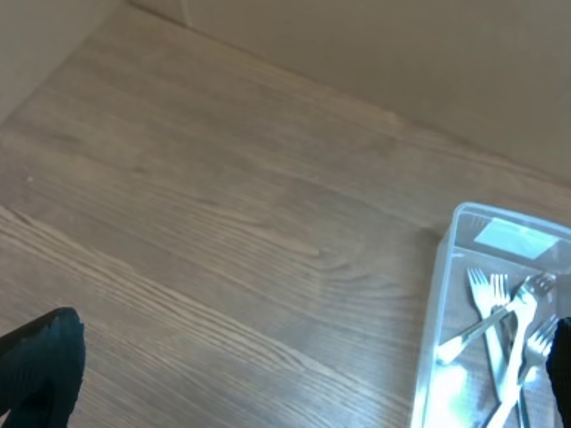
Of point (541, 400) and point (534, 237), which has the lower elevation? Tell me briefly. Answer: Point (541, 400) is lower.
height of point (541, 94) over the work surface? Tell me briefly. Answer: Its height is 14.8 centimeters.
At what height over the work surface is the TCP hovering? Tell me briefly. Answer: The drop is 48.4 centimeters.
